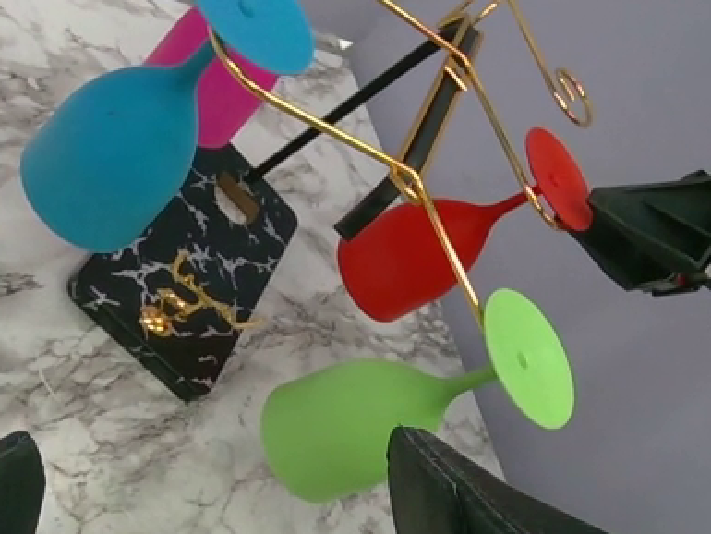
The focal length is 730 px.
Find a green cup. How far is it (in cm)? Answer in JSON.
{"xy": [329, 422], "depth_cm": 42.4}
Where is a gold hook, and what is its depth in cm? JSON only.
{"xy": [157, 316], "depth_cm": 56.7}
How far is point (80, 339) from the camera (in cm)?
53.7
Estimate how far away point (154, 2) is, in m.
0.742
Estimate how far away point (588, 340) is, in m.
0.821
